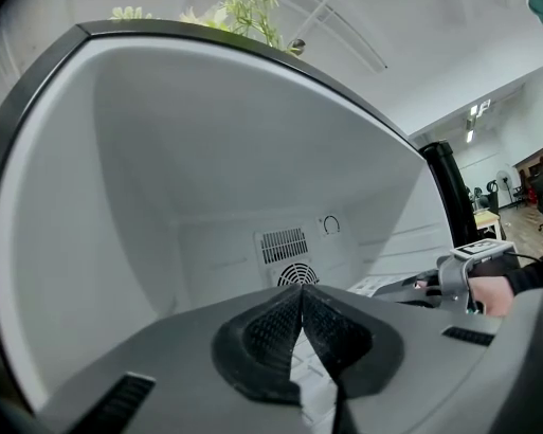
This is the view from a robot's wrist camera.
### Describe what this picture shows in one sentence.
A wide-angle view past a gripper's black fingertips looks into a white, box-like appliance interior with vents on its back wall, with a bright room visible to the right.

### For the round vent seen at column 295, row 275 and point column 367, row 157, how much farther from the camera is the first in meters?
Roughly 0.12 meters.

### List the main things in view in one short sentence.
There is a white appliance interior with vents, a gripper with black fingertips, some greenery with pale flowers, a hand beside a grey device, and a fan in the background.

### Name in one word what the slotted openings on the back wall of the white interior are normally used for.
Ventilation

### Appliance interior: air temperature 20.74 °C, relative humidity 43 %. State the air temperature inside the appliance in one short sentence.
The air temperature inside the appliance is 20.74 °C.

